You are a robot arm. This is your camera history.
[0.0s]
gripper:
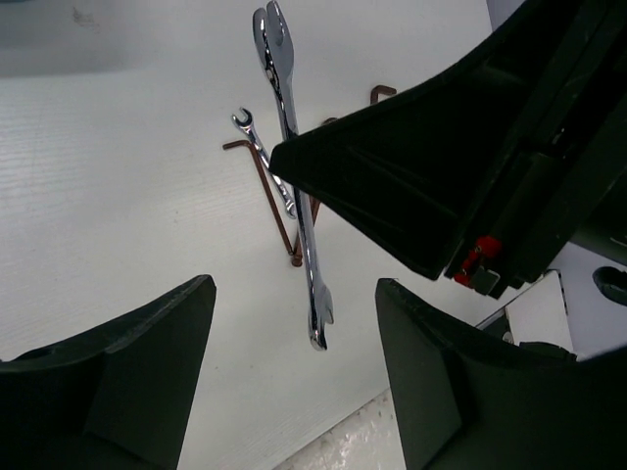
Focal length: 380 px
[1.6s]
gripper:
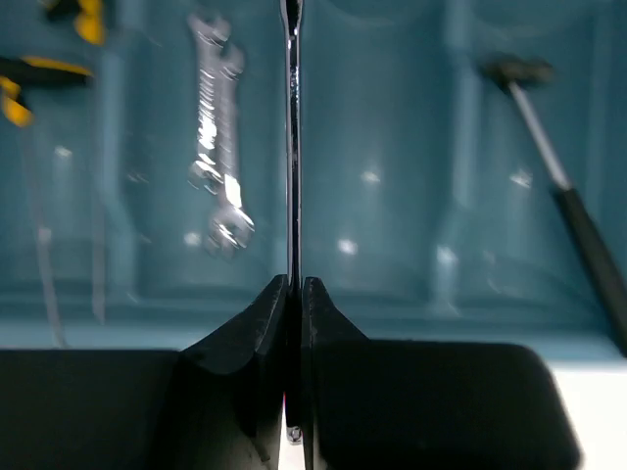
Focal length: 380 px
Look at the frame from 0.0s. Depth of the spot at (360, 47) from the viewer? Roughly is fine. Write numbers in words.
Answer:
Four hundred sixty-six millimetres
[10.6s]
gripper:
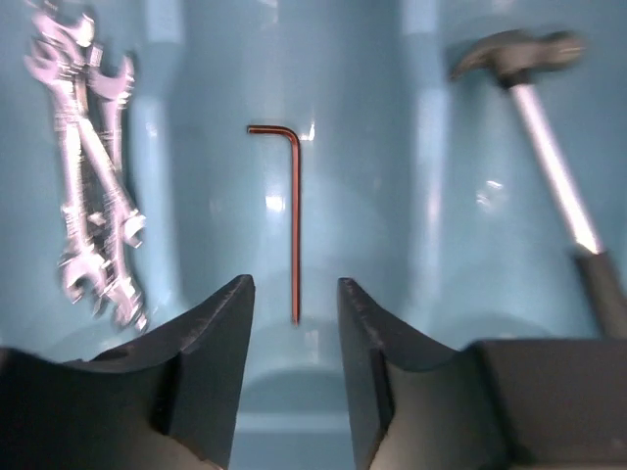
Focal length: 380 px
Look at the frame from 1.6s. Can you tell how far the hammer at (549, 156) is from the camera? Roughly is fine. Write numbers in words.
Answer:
Two hundred eighty-five millimetres
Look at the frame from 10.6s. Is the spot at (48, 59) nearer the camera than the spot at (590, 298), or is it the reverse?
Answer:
The spot at (590, 298)
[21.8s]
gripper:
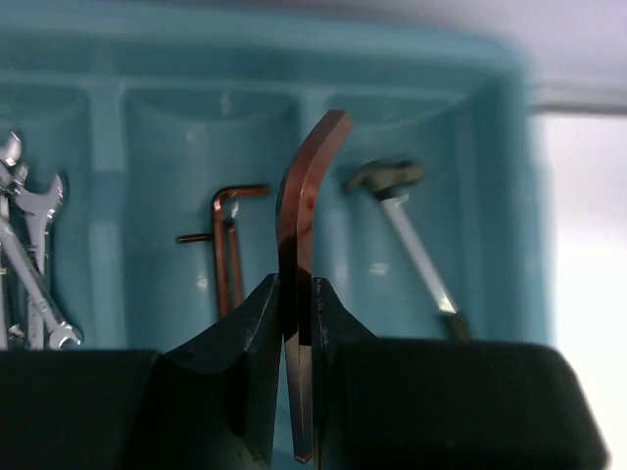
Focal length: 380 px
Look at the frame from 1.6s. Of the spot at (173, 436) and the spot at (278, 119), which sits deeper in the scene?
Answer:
The spot at (278, 119)
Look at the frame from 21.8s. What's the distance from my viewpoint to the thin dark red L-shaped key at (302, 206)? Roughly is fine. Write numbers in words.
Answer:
One hundred nineteen millimetres
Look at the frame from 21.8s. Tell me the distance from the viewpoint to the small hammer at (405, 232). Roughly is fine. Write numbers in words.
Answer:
Two hundred seventy-three millimetres
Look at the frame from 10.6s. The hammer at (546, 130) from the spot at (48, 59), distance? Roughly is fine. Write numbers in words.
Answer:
Two hundred seventy-five millimetres
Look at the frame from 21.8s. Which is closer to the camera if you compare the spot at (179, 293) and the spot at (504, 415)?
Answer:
The spot at (504, 415)
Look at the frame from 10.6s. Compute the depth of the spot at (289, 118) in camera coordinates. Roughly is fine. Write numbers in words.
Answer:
Two hundred seventeen millimetres
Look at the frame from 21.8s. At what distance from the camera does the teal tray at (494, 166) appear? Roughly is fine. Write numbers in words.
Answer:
Two hundred forty-six millimetres
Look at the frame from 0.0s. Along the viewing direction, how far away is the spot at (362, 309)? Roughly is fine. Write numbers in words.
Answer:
Four hundred forty-seven millimetres
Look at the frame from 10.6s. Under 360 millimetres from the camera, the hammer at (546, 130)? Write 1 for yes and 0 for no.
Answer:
1
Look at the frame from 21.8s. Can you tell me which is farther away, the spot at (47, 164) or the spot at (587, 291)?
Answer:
The spot at (587, 291)
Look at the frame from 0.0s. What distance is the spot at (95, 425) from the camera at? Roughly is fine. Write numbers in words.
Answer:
Sixty-eight millimetres
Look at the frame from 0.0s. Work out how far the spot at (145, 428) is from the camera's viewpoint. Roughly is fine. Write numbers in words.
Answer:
Eighty-nine millimetres
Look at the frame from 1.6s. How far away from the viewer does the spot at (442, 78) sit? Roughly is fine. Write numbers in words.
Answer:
Two hundred ninety-one millimetres
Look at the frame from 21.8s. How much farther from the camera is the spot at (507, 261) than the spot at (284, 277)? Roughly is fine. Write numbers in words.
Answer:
One hundred sixteen millimetres
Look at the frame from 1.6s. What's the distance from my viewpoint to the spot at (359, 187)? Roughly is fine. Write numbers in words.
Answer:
Three hundred twenty millimetres
